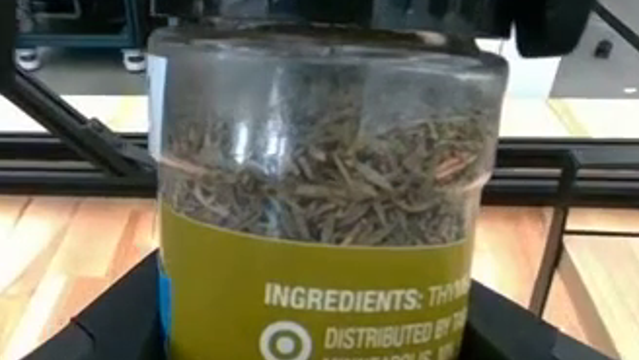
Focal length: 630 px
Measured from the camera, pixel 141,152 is 51 centimetres away.
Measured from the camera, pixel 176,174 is 7 centimetres away.
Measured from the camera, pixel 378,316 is 7 centimetres away.
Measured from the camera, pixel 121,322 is 7 centimetres away.
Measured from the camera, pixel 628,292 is 22 centimetres away.
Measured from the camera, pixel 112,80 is 230 centimetres away.
